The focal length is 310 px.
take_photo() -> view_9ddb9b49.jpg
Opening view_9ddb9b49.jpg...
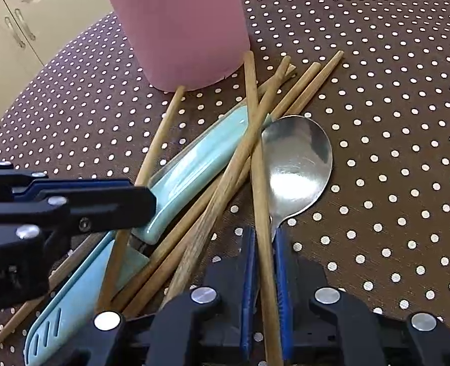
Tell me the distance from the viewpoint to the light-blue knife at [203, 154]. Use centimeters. 15.3 centimeters
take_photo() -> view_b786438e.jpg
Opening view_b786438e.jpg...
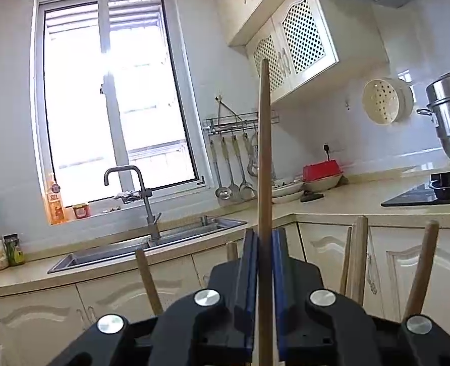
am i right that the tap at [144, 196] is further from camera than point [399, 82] yes
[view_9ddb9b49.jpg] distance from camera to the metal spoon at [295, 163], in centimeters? 14.6 centimeters
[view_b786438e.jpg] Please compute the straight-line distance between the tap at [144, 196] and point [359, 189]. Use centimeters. 95.1 centimeters
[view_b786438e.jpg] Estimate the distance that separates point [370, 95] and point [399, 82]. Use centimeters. 16.3 centimeters
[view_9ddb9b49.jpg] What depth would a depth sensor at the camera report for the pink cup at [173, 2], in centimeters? 14.4 centimeters
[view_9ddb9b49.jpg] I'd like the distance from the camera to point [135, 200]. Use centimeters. 12.4 centimeters
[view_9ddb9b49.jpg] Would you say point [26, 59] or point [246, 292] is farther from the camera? point [26, 59]
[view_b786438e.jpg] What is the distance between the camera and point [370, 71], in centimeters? 125.2 centimeters
